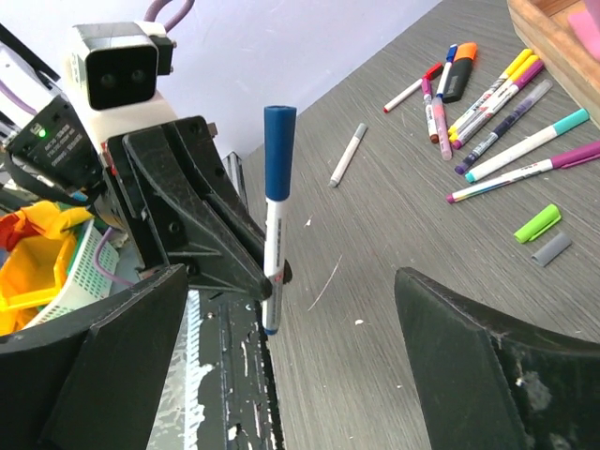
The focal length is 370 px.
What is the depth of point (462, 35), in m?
0.575
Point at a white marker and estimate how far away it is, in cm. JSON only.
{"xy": [340, 169], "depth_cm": 54.9}
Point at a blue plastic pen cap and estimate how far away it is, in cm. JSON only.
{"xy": [279, 117], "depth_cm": 14.2}
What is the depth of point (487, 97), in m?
0.450
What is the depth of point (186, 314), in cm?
58.3
